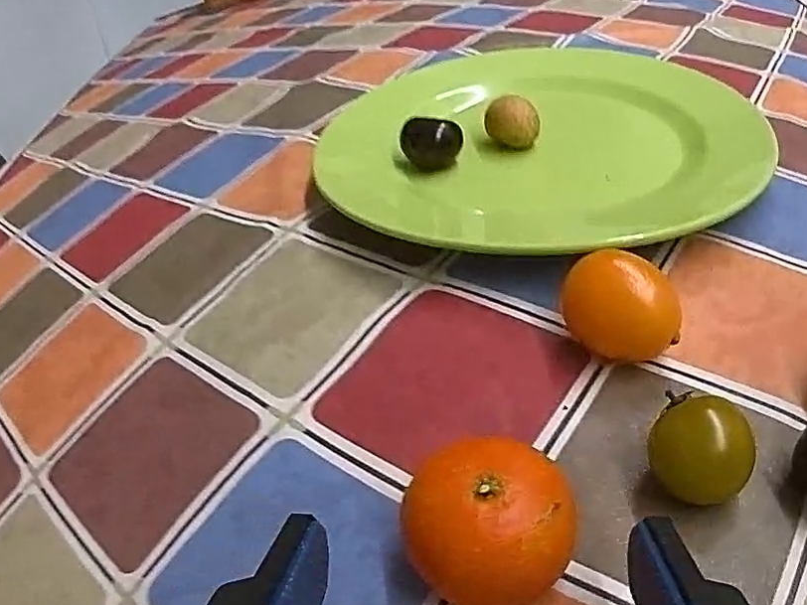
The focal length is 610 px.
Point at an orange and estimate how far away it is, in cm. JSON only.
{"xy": [488, 524], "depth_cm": 12.3}
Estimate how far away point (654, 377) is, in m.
0.184
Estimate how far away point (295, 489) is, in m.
0.169
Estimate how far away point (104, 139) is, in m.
0.419
